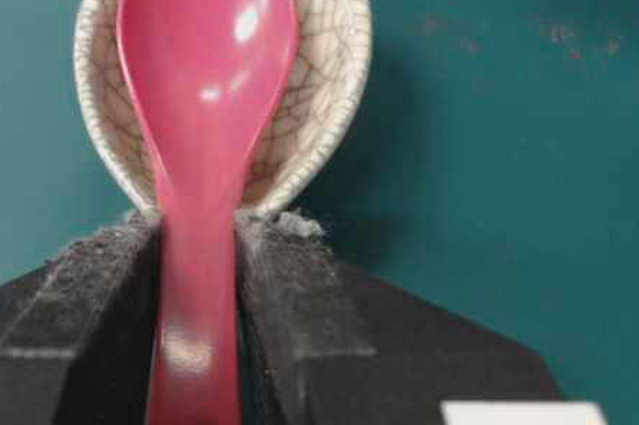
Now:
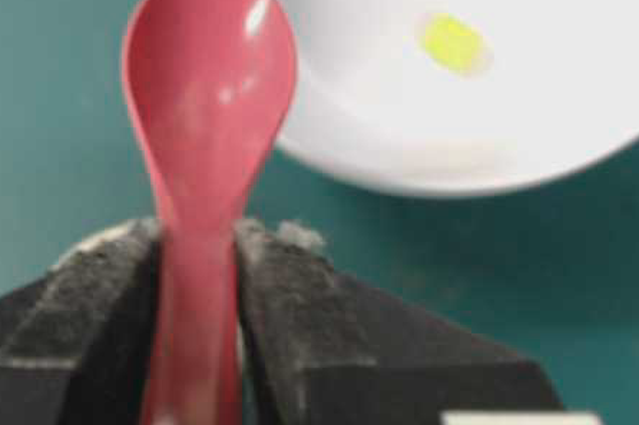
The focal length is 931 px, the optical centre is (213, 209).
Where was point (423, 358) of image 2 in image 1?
on the gripper
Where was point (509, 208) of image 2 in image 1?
out of view
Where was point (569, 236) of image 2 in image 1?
out of view
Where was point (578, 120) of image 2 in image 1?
out of view
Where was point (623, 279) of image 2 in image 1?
out of view
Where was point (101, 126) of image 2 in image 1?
out of view
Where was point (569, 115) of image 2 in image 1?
out of view
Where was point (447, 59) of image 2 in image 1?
out of view
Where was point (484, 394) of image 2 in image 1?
on the gripper
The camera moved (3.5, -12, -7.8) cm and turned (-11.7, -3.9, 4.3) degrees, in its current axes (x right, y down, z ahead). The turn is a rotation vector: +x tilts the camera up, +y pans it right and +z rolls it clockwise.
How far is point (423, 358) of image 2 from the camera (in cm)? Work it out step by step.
Match in image 1: it moves with the camera, so can't triangulate
Estimated depth ≈ 9.5 cm
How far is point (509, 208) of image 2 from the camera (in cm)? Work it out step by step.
Match in image 1: out of view, so can't triangulate
Estimated depth ≈ 29.7 cm
